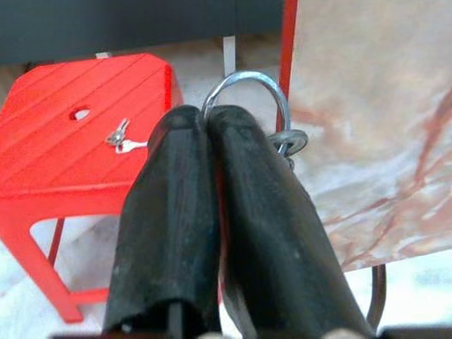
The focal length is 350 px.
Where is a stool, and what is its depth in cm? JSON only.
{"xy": [47, 166], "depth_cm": 48.3}
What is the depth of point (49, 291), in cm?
62.6
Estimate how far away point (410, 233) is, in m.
0.362
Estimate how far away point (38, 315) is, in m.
0.773
